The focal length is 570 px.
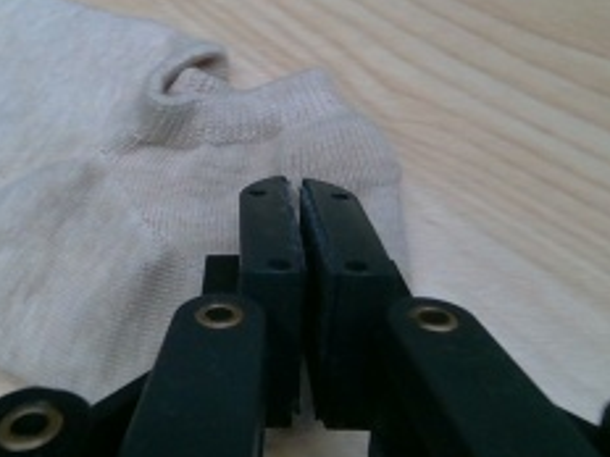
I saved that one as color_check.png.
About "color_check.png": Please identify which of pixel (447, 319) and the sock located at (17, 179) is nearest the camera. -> Going with pixel (447, 319).
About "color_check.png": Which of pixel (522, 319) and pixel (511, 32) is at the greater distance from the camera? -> pixel (511, 32)
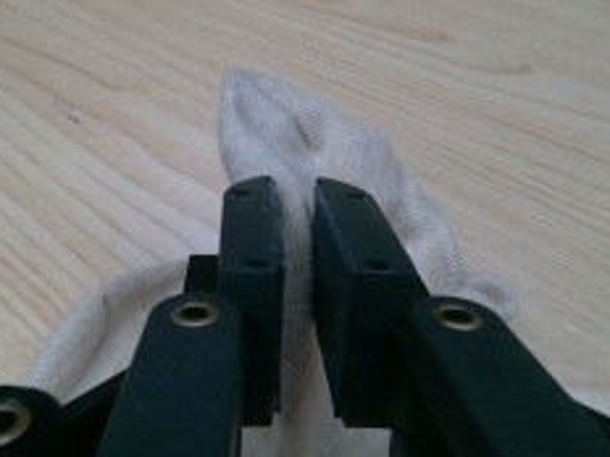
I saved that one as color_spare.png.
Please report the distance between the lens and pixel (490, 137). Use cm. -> It's roughly 19.8cm from the lens.
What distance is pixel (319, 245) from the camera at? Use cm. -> That's 10.0cm.
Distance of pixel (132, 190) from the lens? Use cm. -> It's roughly 17.9cm from the lens.
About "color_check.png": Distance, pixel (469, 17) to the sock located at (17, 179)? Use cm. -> Around 12.0cm.
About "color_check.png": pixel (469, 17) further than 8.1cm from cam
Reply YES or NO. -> YES
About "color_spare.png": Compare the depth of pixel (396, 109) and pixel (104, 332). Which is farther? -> Pixel (396, 109) is the more distant one.
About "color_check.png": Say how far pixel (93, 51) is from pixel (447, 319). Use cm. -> They're about 9.4cm apart.
